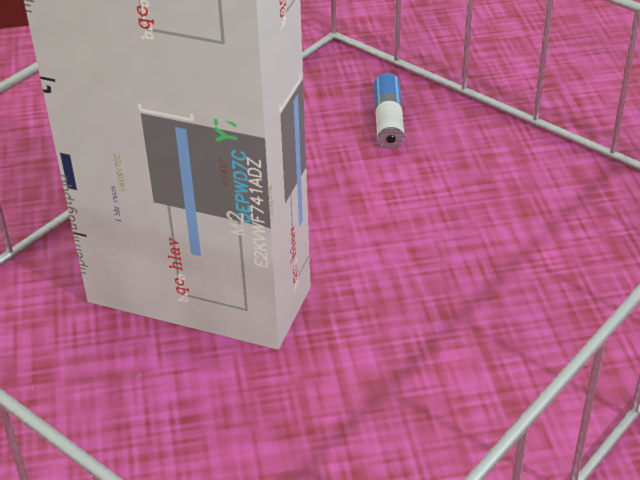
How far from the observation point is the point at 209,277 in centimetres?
51.1

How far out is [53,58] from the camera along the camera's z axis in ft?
1.506

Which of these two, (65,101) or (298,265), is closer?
(65,101)

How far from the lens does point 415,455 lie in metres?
0.483

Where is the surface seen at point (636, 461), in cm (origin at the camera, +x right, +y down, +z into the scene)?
(12.6, 8.8, 47.8)

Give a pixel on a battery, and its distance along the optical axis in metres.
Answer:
(388,111), 0.633 metres

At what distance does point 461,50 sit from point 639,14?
153mm

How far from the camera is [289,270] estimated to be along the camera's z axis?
1.693ft

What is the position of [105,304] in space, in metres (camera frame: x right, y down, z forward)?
(-0.098, 0.029, 0.547)

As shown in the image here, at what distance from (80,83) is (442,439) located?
20.2cm

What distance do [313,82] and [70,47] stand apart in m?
0.245

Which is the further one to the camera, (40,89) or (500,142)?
(40,89)

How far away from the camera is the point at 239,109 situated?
44.4cm

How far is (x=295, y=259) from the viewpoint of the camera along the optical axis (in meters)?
0.521

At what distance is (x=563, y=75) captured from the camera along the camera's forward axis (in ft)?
2.229

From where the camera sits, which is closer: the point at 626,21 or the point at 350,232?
the point at 350,232

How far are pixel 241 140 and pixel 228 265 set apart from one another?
2.70 inches

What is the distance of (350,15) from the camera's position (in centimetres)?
73.2
